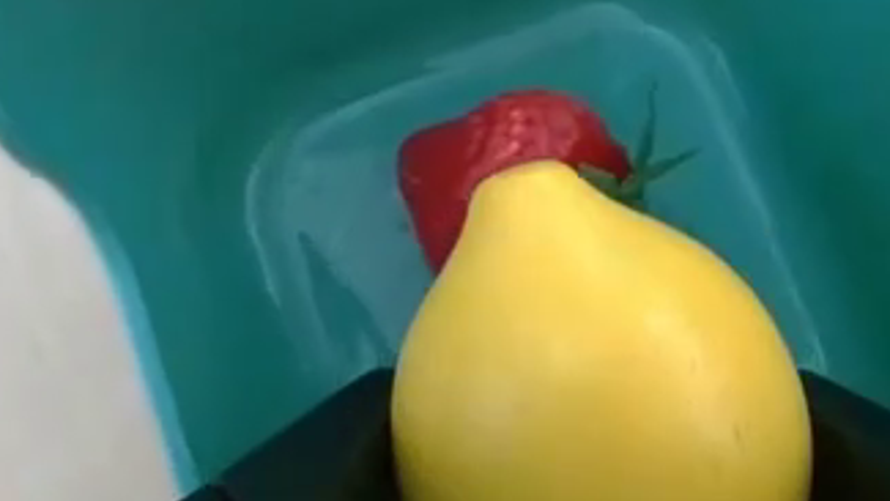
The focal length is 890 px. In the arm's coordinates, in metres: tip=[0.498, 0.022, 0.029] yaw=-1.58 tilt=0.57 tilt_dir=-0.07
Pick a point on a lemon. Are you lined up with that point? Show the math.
Lemon: pixel (601, 472)
Where the gripper would land: (601, 417)
Error right in the picture ≈ -0.004 m
Error up in the picture ≈ -0.006 m
Picture right, in the arm's axes = (cos(yaw), sin(yaw)) = (cos(-1.58), sin(-1.58)) = (-0.009, -1.000)
Picture up, in the arm's axes = (-sin(yaw), cos(yaw)) = (1.000, -0.009)
Move = error right × picture right + error up × picture up = -0.004 × (-0.009, -1.000) + (-0.006) × (1.000, -0.009) = (-0.006, 0.004) m
New position = tip + move = (0.498, 0.022) + (-0.006, 0.004) = (0.492, 0.026) m
Distance to move = √((-0.006)² + 0.004²) = 0.007 m
Lined up (within 0.02 m)? 0.007 < 0.02, so yes
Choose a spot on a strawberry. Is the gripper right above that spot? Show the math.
Strawberry: pixel (502, 130)
Where the gripper would land: (601, 417)
Error right in the picture ≈ -0.012 m
Error up in the picture ≈ 0.040 m
Picture right, in the arm's axes = (cos(yaw), sin(yaw)) = (cos(-1.58), sin(-1.58)) = (-0.009, -1.000)
Picture up, in the arm's axes = (-sin(yaw), cos(yaw)) = (1.000, -0.009)
Move = error right × picture right + error up × picture up = -0.012 × (-0.009, -1.000) + 0.040 × (1.000, -0.009) = (0.040, 0.012) m
New position = tip + move = (0.498, 0.022) + (0.040, 0.012) = (0.538, 0.034) m
Distance to move = √(0.040² + 0.012²) = 0.042 m
Lined up (within 0.02 m)? 0.042 ≥ 0.02, so no
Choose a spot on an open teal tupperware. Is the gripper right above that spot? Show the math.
Open teal tupperware: pixel (89, 121)
Where the gripper would land: (601, 417)
Error right in the picture ≈ -0.061 m
Error up in the picture ≈ 0.033 m
Picture right, in the arm's axes = (cos(yaw), sin(yaw)) = (cos(-1.58), sin(-1.58)) = (-0.009, -1.000)
Picture up, in the arm's axes = (-sin(yaw), cos(yaw)) = (1.000, -0.009)
Move = error right × picture right + error up × picture up = -0.061 × (-0.009, -1.000) + 0.033 × (1.000, -0.009) = (0.034, 0.061) m
New position = tip + move = (0.498, 0.022) + (0.034, 0.061) = (0.532, 0.083) m
Distance to move = √(0.034² + 0.061²) = 0.070 m
Lined up (within 0.02 m)? 0.070 ≥ 0.02, so no
